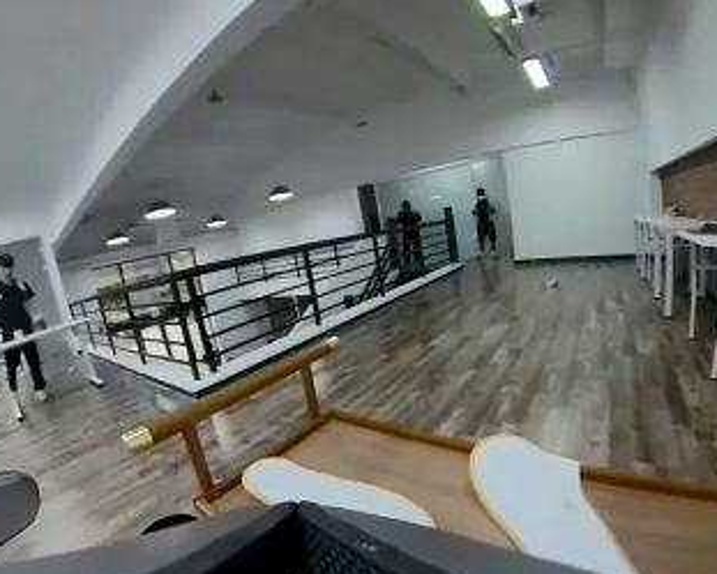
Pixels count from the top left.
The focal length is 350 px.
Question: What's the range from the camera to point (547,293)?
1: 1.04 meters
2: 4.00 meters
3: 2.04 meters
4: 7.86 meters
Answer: 2

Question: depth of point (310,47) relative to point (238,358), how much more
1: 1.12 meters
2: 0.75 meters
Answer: 2

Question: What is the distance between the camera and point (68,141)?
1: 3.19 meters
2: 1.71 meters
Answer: 1

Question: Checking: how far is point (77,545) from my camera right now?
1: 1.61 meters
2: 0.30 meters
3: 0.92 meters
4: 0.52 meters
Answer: 3

